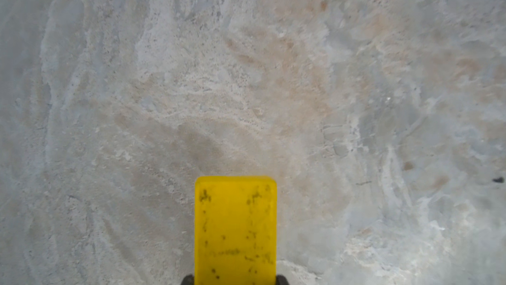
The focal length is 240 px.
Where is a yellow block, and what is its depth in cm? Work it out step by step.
Position in the image: (234, 202)
Edges: (194, 267), (275, 268)
Size in the image = √((275 - 194)² + (268 - 267)²) = 81 px
Actual size ≈ 2.9 cm
Depth = focal length · actual size / size in the image = 240 · 2.9 / 81 = 8.6 cm
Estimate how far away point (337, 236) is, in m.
0.135
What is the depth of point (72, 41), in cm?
15.6
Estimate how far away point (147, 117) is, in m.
0.150
